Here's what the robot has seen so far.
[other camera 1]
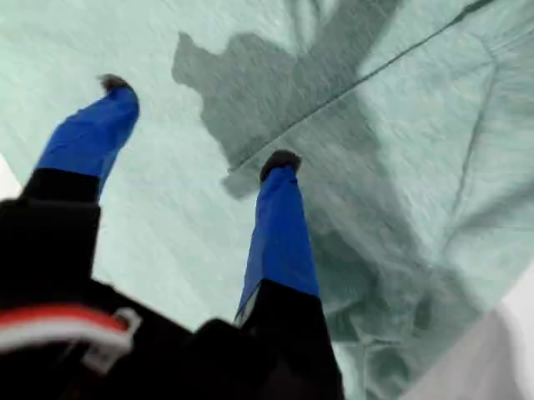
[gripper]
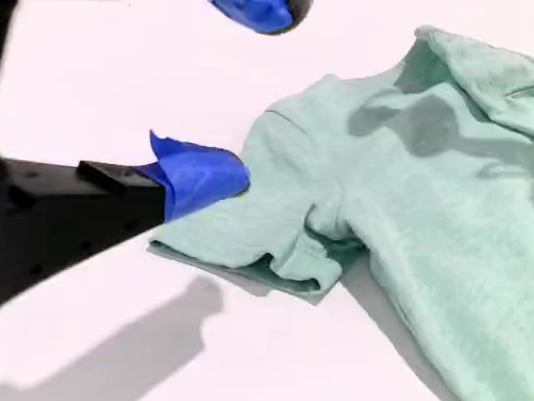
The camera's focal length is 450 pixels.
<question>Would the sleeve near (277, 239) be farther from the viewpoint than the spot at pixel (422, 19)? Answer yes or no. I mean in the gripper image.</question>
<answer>no</answer>
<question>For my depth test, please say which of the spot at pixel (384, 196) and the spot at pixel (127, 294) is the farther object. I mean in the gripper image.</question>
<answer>spot at pixel (384, 196)</answer>
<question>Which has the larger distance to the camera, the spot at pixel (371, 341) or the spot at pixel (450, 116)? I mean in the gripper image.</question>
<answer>spot at pixel (450, 116)</answer>
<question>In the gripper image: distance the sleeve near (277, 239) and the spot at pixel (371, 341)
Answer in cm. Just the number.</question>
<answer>4.3</answer>
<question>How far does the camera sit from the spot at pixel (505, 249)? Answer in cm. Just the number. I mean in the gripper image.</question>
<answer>14.6</answer>
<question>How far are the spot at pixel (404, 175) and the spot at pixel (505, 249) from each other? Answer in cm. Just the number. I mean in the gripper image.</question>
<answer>4.9</answer>
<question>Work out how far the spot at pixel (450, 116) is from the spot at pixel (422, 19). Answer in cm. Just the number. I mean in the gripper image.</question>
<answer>20.9</answer>
